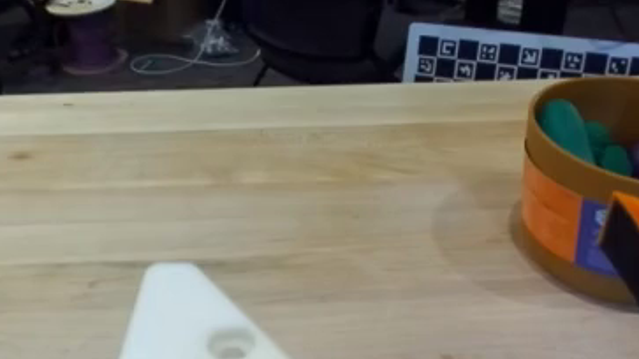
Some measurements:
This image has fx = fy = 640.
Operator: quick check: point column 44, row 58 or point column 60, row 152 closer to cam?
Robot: point column 60, row 152
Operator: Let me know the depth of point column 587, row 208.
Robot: approximately 0.37 m
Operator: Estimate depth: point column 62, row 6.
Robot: approximately 2.82 m
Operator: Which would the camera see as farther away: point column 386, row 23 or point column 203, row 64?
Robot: point column 203, row 64
